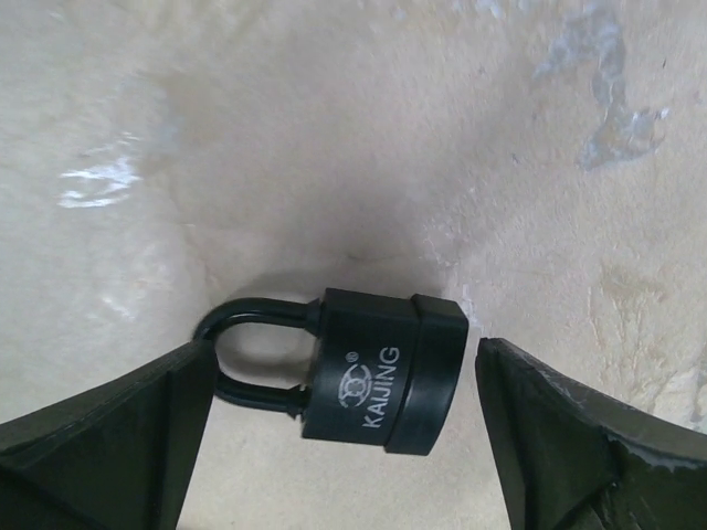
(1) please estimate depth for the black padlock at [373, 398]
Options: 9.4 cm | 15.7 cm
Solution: 15.7 cm
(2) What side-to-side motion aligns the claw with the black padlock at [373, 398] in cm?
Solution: Right 0.8 cm.
